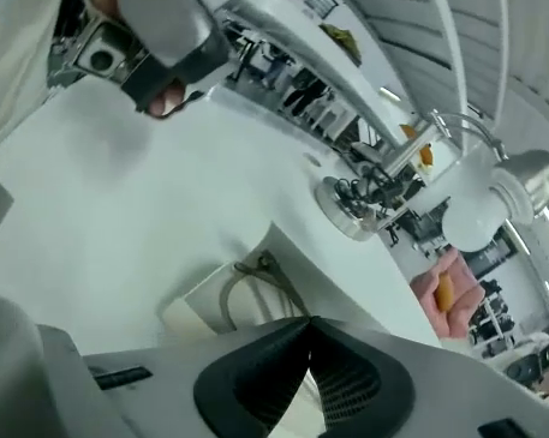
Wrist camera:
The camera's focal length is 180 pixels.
Operator: Can you tell how far point (383, 75) is from the camera (mm)? Tell me briefly.
Robot: Point (383, 75) sits about 2399 mm away.
Operator: Tell me how far it is between point (227, 167) and point (383, 75). Use mm. Tell me briefly.
Robot: Looks like 3894 mm.
Operator: Point (342, 155) is how far from the camera (mm)? Tell me briefly.
Robot: Close to 1418 mm.
Operator: Need depth of point (344, 58) from the camera. Use mm. Tell me briefly.
Robot: Estimated at 369 mm.
